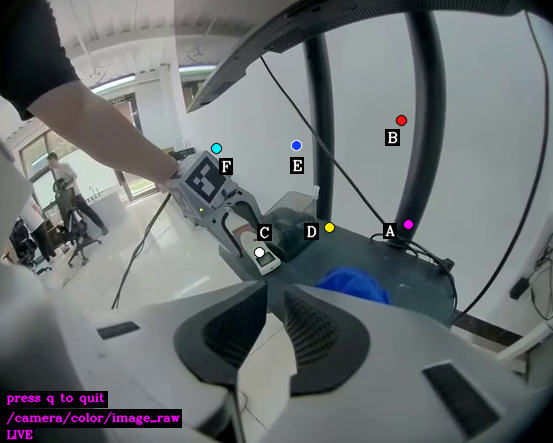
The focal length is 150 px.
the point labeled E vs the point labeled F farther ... the point labeled F
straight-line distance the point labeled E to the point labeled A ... 70.3 centimeters
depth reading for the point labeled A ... 22.4 centimeters
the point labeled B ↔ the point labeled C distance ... 62.1 centimeters
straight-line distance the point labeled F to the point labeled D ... 161.4 centimeters
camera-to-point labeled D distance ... 35.1 centimeters
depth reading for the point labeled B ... 34.9 centimeters
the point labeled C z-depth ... 28.9 centimeters
